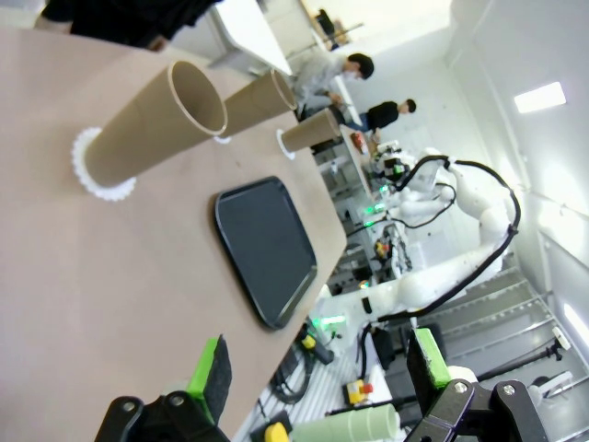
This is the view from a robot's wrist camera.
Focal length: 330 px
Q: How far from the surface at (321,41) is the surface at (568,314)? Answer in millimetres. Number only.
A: 4378
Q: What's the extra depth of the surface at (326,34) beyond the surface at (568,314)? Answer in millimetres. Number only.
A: 1233
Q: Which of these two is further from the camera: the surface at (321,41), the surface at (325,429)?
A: surface at (321,41)
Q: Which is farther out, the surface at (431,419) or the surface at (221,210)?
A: surface at (221,210)
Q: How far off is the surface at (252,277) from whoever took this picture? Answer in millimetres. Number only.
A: 573
